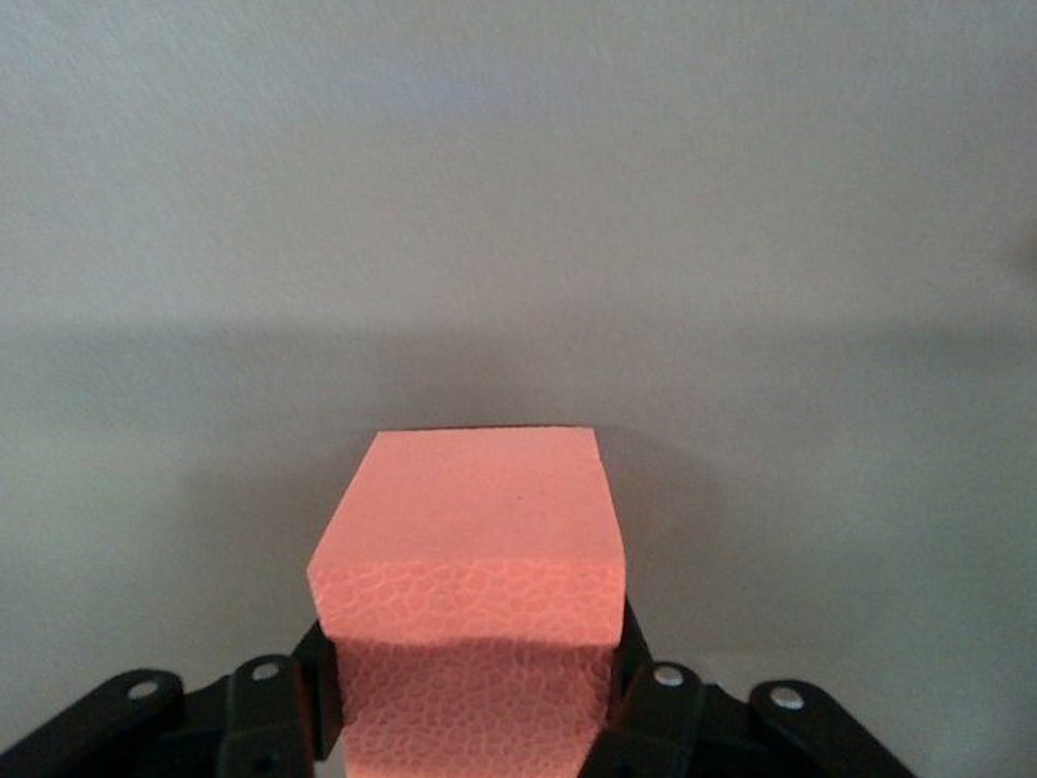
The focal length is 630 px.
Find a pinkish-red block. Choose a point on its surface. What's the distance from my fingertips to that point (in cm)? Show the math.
Where the fingertips would meet: at (484, 633), depth ≈ 16.4 cm
Pinkish-red block: at (465, 568), depth ≈ 12.2 cm
Ahead = object depth - fingertip depth = 12.2 - 16.4 = -4.2 cm
Right of the fingertips ≈ -0.1 cm
Down from the fingertips ≈ -2.9 cm
Total distance = √(ahead² + right² + down²) = √((-4.2)² + (-0.1)² + (-2.9)²) = 5.1 cm
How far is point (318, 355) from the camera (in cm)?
18.0
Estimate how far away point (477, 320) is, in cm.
17.7
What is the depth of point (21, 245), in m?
0.169
